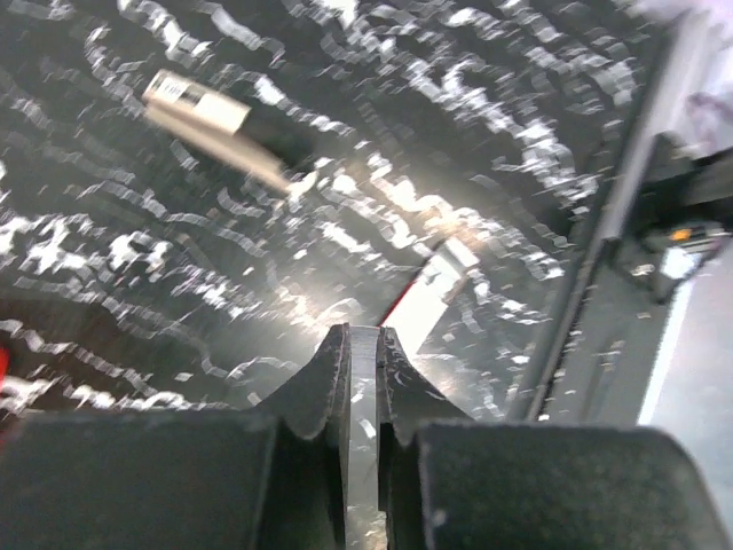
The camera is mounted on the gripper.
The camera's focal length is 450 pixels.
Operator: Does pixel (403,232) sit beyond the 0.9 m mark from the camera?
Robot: No
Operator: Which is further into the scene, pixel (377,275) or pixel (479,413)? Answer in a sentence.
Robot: Pixel (377,275) is deeper.
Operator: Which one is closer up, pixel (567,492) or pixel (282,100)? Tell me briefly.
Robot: Pixel (567,492), I think.
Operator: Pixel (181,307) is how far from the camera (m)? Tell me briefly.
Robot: Roughly 0.371 m.
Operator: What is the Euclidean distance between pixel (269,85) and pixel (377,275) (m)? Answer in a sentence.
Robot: I get 0.204 m.
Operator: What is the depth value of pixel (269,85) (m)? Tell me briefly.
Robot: Roughly 0.414 m from the viewpoint.
